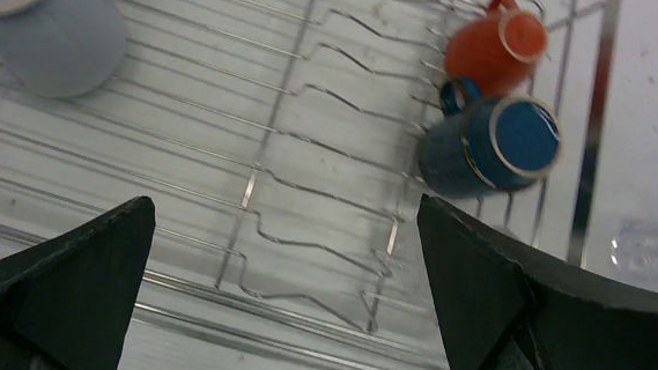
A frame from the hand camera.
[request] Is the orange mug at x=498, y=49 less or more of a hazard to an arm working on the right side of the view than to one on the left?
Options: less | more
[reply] more
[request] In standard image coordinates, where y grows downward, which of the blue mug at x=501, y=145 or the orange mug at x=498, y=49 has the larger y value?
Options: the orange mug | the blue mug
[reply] the blue mug
